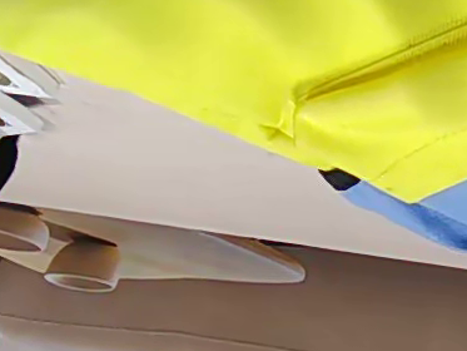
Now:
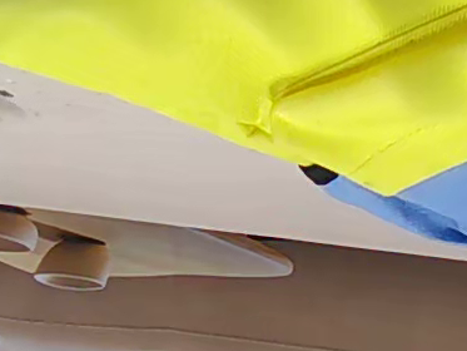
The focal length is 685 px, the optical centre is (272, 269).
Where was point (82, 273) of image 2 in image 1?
[92, 274]
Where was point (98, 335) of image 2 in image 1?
[105, 336]
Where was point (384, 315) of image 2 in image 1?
[397, 324]
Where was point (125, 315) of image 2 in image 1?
[134, 317]
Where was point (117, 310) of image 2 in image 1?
[125, 312]
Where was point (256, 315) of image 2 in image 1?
[266, 320]
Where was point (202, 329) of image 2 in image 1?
[211, 333]
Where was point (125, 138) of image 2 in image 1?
[141, 137]
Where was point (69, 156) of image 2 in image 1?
[83, 154]
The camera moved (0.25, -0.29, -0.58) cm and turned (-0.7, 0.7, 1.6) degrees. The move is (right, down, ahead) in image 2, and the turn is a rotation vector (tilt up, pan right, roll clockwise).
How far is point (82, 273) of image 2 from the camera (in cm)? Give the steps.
In image 1: (92, 274)
Lens distortion: small
Without the rotation = (92, 274) rotated by (0.7, -0.7, -1.6) degrees = (83, 271)
Disparity in y = 271 - 273 = -2 px, too small to triangulate
Depth ~ 75.0 cm
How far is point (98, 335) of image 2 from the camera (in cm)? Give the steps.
In image 1: (105, 336)
Lens distortion: small
Without the rotation = (105, 336) rotated by (0.7, -0.7, -1.6) degrees = (98, 333)
Disparity in y = 333 - 335 = -2 px, too small to triangulate
Depth ~ 70.7 cm
